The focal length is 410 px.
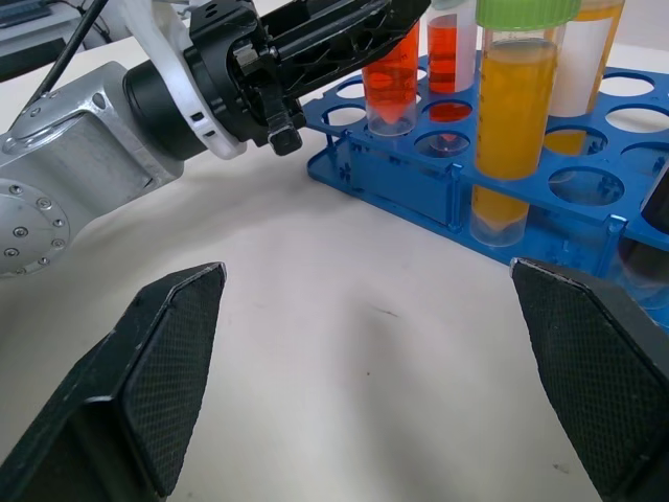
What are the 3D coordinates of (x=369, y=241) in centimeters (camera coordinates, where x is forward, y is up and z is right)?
(22.9, 0.5, 2.2)

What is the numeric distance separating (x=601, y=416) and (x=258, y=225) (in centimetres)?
21.1

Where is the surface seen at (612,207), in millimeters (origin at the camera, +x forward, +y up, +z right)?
(159, 16, 110)

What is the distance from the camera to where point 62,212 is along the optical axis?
0.18 metres

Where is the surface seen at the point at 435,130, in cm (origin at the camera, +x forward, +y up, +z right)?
(21.8, 6.3, 5.6)

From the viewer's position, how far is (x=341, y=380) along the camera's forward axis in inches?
6.75

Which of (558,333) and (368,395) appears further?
(368,395)

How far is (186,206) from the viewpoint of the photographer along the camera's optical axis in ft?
0.92

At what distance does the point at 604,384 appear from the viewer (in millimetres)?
66

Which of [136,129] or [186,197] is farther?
[186,197]

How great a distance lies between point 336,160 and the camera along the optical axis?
27.2 cm

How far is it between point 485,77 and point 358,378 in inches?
5.11

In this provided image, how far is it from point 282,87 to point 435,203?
0.10 m

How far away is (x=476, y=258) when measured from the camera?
208 mm

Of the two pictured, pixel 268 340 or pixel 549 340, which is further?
pixel 268 340

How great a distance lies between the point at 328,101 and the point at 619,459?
0.803 ft

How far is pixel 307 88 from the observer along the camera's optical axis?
0.588 ft

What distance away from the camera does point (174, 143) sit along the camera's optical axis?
19.6 cm

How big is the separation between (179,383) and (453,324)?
13.6 cm

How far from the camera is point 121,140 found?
0.18 m

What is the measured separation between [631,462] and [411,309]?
5.18 inches

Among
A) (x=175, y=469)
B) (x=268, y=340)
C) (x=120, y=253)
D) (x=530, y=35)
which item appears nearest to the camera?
(x=175, y=469)

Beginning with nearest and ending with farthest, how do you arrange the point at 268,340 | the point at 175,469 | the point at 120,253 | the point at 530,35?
the point at 175,469, the point at 530,35, the point at 268,340, the point at 120,253
